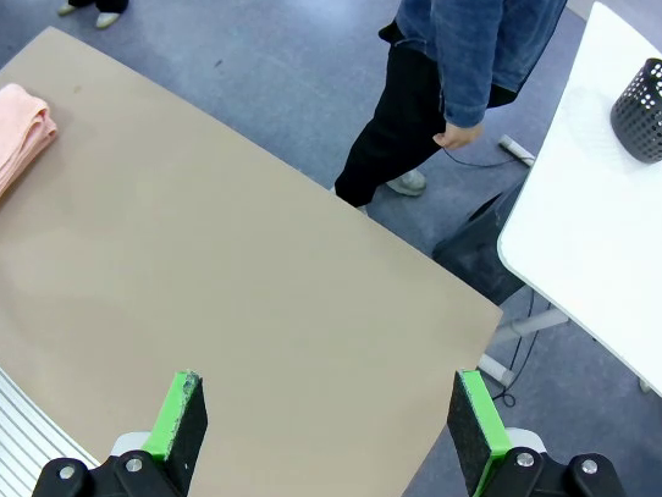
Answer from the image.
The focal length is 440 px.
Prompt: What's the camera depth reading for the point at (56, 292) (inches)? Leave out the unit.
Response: 25.5

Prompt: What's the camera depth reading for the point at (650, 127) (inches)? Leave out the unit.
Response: 33.7

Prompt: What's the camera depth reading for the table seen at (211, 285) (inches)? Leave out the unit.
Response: 27.3

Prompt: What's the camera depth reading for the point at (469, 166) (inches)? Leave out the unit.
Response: 76.9

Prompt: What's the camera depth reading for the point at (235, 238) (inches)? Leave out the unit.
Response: 28.5

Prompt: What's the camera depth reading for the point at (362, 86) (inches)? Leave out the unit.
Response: 77.3

